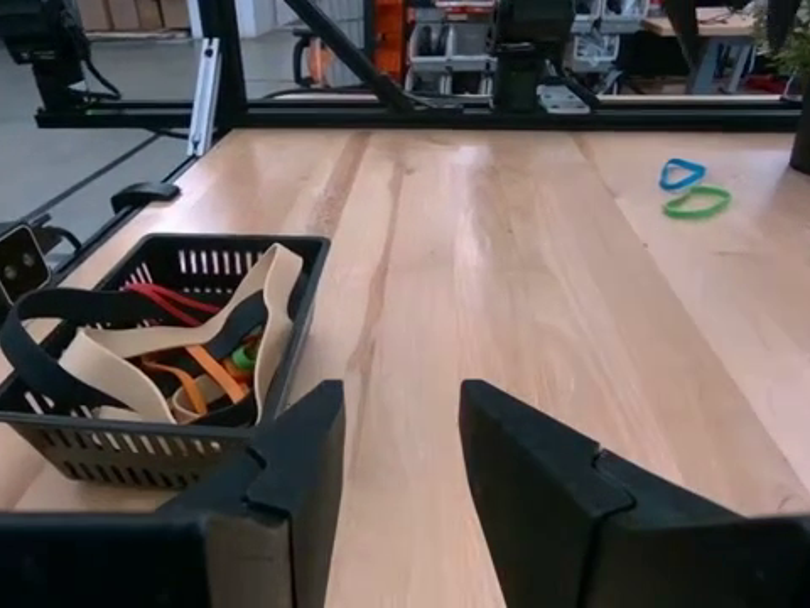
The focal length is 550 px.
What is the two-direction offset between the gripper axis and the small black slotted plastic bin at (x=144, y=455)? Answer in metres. Left: 0.090 m / down: 0.073 m.
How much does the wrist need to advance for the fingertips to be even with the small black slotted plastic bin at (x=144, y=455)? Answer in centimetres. 8.3 cm.
